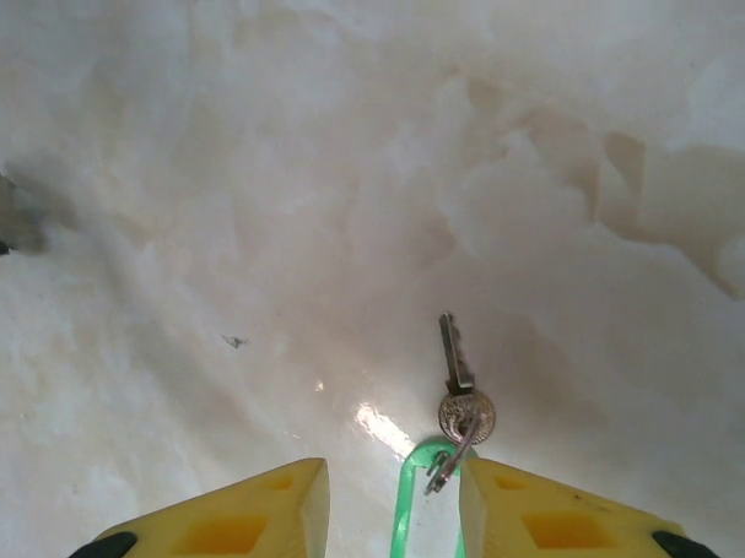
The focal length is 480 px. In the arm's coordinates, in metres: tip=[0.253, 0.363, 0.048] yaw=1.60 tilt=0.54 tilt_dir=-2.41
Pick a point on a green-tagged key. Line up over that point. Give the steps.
Green-tagged key: pixel (465, 413)
Where the gripper would land: (445, 426)
Offset right in the image ≈ 0.005 m
Offset up in the image ≈ 0.004 m
Image right, in the arm's axes = (cos(yaw), sin(yaw)) = (cos(1.60), sin(1.60)) = (-0.029, 1.000)
Image up, in the arm's axes = (-sin(yaw), cos(yaw)) = (-1.000, -0.029)
Move = offset right × image right + offset up × image up = 0.005 × (-0.029, 1.000) + 0.004 × (-1.000, -0.029) = (-0.004, 0.005) m
New position = tip + move = (0.253, 0.363) + (-0.004, 0.005) = (0.249, 0.368) m
Length of the move = √((-0.004)² + 0.005²) = 0.006 m
Lined up already (within 0.02 m)? 0.006 < 0.02, so yes
